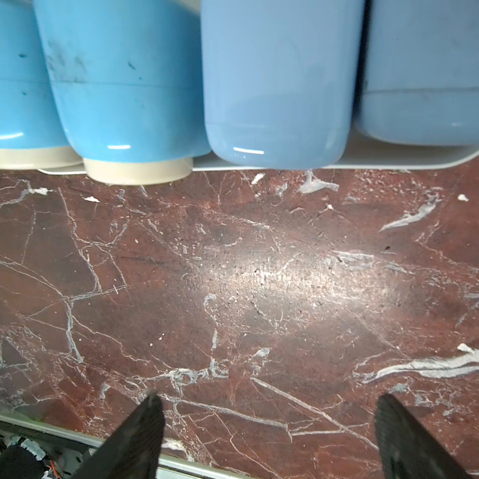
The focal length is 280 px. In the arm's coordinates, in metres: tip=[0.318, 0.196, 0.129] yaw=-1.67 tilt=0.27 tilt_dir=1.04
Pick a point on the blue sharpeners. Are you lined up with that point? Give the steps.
Blue sharpeners: at (282, 79)
Going straight down, the gripper lands at: (309, 264)
Gap right in the image: about -0.005 m
Gap up in the image: about 0.096 m
Image right, in the arm's axes = (cos(yaw), sin(yaw)) = (cos(-1.67), sin(-1.67)) = (-0.099, -0.995)
Image up, in the arm's axes = (-sin(yaw), cos(yaw)) = (0.995, -0.099)
Move = gap right * image right + gap up * image up = -0.005 * (-0.099, -0.995) + 0.096 * (0.995, -0.099) = (0.096, -0.005) m
Goal = tip + move = (0.318, 0.196) + (0.096, -0.005) = (0.414, 0.191) m
Length of the move = sqrt(0.096^2 + (-0.005)^2) = 0.096 m
Lined up (within 0.02 m)? 0.096 >= 0.02, so no
